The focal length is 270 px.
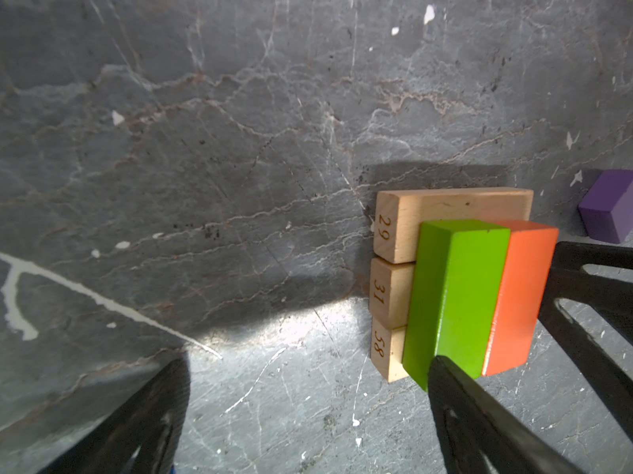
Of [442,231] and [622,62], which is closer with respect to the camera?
[442,231]

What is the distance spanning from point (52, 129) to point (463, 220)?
0.446 ft

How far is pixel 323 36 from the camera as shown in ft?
0.28

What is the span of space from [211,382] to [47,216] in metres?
0.07

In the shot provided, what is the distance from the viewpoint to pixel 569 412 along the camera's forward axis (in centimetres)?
23.1

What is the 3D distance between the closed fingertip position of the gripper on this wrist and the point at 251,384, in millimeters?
28

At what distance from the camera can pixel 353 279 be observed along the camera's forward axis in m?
0.12

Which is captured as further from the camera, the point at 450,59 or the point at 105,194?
the point at 450,59

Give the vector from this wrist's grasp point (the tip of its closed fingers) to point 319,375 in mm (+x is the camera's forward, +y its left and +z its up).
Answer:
(25, -4, -11)

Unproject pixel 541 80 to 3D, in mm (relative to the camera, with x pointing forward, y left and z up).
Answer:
(127, -108, 71)

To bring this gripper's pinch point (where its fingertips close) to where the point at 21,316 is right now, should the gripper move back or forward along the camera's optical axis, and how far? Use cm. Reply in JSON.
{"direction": "back", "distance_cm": 2.1}

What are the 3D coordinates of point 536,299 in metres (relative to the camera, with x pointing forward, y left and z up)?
(0.117, -0.094, -0.025)

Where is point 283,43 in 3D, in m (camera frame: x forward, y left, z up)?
(0.082, 0.011, 0.058)

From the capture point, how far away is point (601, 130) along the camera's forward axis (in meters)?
0.15

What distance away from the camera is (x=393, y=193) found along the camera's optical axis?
10.3cm

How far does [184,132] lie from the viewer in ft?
0.26

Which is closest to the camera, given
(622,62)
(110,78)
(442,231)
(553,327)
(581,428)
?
(110,78)

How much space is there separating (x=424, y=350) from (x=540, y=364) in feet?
0.49

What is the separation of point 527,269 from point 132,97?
15.0 cm

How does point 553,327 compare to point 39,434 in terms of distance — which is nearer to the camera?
point 39,434

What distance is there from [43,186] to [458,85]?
14.7cm

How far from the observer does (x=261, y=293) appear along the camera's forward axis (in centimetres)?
10.1

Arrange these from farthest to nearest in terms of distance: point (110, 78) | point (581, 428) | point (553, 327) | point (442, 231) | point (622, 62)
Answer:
point (581, 428) → point (622, 62) → point (553, 327) → point (442, 231) → point (110, 78)

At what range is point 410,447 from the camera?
160 mm

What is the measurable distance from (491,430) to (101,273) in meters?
0.11

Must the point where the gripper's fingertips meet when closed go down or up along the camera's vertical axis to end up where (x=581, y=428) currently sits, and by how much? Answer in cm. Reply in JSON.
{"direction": "down", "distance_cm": 11.1}

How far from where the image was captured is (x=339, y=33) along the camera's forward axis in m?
0.09
